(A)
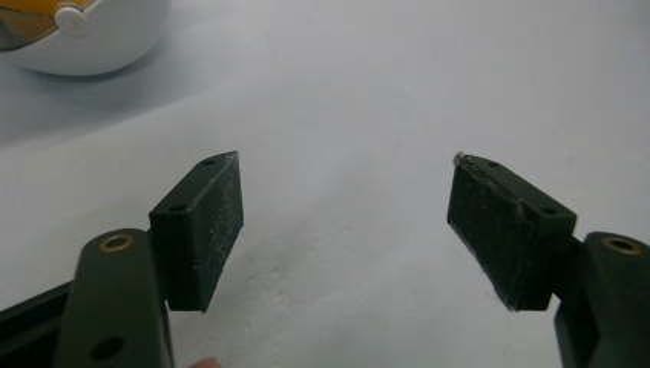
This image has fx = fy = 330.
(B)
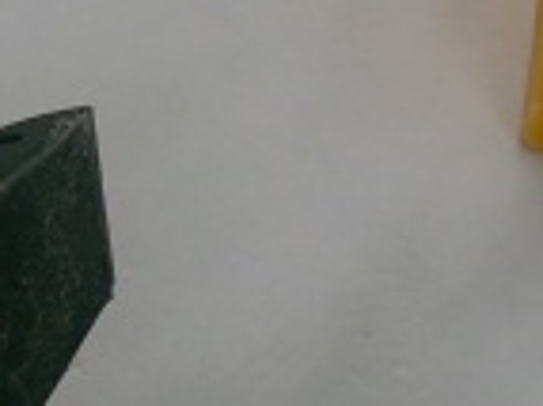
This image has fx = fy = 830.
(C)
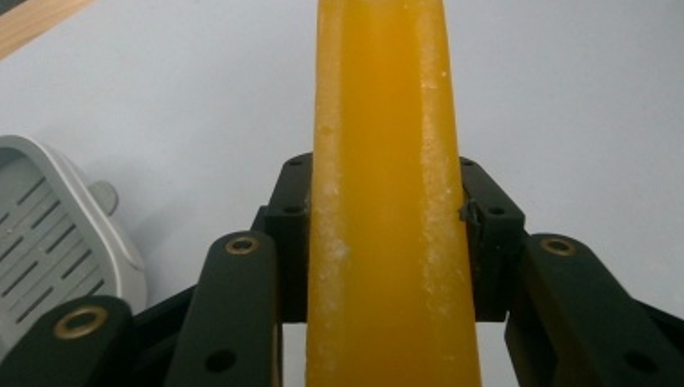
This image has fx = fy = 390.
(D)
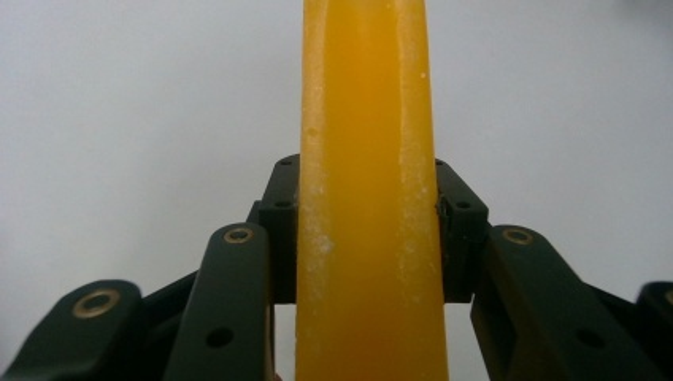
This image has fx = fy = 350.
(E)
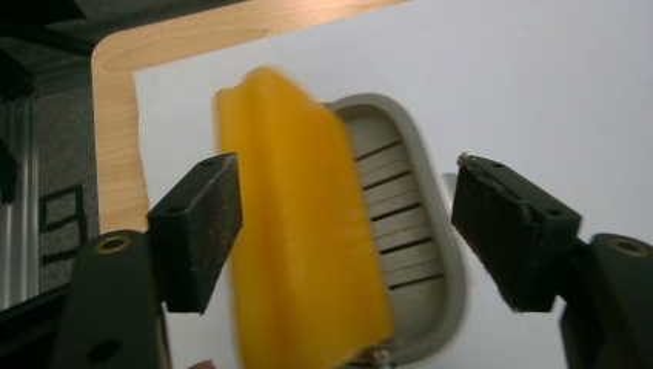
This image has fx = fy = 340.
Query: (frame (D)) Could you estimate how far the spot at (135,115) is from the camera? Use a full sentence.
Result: Along the camera's viewing axis, the spot at (135,115) is 204 mm out.
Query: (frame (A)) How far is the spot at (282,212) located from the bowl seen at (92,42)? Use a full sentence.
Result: Going straight from the spot at (282,212) to the bowl seen at (92,42) covers 105 mm.
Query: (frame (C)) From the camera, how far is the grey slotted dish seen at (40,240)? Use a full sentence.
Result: The grey slotted dish seen at (40,240) appears at a camera distance of 197 mm.
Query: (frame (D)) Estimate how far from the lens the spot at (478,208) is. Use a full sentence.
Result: The spot at (478,208) has a depth from the camera of 78 mm.
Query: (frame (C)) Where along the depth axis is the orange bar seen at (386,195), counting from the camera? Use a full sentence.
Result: Measured from the camera, the orange bar seen at (386,195) is 81 mm away.
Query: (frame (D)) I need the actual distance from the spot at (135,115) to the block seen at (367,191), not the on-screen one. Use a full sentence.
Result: As the crow flies, the spot at (135,115) to the block seen at (367,191) is 183 mm.
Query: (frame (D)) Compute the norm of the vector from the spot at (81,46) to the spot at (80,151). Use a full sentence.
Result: The distance of the spot at (81,46) from the spot at (80,151) is about 71 mm.
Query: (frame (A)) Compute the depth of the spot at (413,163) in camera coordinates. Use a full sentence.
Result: Measured from the camera, the spot at (413,163) is 176 mm away.
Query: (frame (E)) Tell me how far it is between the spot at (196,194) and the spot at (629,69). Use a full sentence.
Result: As the crow flies, the spot at (196,194) to the spot at (629,69) is 299 mm.
